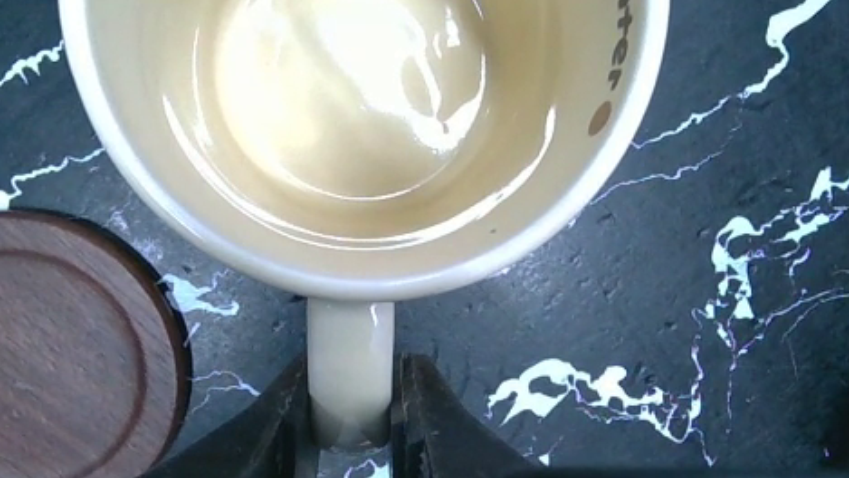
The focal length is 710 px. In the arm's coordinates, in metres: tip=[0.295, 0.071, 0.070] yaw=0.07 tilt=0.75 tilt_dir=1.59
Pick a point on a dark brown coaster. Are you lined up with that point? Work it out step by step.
Dark brown coaster: at (19, 346)
Where the gripper would land if lowered vertically: (357, 365)
Gap right in the picture: about -0.092 m
Gap up in the picture: about -0.007 m (measured in the arm's xy plane; from this camera angle, the point appears above the landing spot)
Picture right, in the arm's axes = (cos(yaw), sin(yaw)) = (cos(0.07), sin(0.07)) = (0.998, 0.070)
Picture up, in the arm's axes = (-sin(yaw), cos(yaw)) = (-0.070, 0.998)
Move = gap right * picture right + gap up * picture up = -0.092 * (0.998, 0.070) + (-0.007) * (-0.070, 0.998) = (-0.091, -0.013) m
Goal = tip + move = (0.295, 0.071) + (-0.091, -0.013) = (0.204, 0.058) m
Distance to move = sqrt((-0.091)^2 + (-0.013)^2) = 0.092 m
Lined up (within 0.02 m)? 0.092 >= 0.02, so no
